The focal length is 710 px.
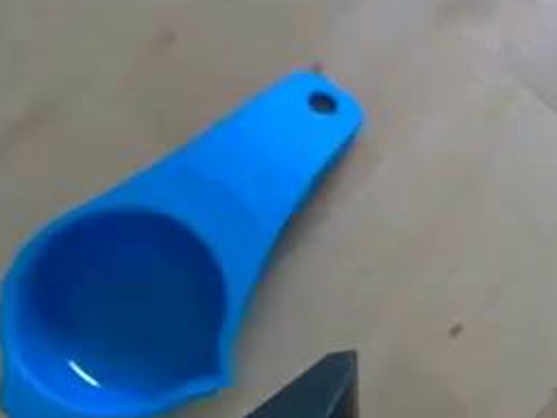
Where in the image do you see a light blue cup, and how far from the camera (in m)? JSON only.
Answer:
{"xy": [157, 279], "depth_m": 0.227}

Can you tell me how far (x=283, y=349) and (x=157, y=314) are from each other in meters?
0.040

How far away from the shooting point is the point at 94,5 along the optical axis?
265 mm

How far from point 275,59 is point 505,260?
106mm

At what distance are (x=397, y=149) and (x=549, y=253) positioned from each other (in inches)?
2.50

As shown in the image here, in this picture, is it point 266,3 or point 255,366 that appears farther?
point 266,3

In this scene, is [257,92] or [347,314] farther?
[257,92]

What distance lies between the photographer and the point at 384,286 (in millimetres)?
229

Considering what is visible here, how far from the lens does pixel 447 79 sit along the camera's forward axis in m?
0.250

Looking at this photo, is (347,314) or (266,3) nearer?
(347,314)

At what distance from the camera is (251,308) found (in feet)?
0.753

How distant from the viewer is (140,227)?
21.4cm

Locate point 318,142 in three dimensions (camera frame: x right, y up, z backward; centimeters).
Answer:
(1.4, 2.1, -22.8)

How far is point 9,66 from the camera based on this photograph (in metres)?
0.260

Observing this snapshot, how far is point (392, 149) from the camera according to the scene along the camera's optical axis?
0.243m

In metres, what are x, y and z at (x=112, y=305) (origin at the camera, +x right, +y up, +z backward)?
(-0.050, -0.030, -0.226)

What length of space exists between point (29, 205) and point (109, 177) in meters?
0.026

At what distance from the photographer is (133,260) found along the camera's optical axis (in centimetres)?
22.3
